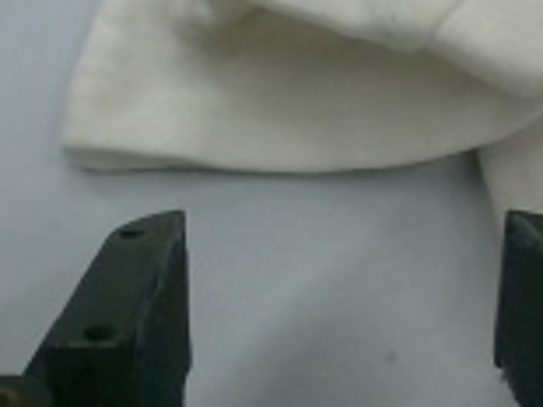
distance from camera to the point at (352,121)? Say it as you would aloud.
One hundred forty-nine millimetres
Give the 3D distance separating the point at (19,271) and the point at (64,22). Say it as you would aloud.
Sixty millimetres
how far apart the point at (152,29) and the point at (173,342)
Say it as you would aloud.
Ninety-eight millimetres
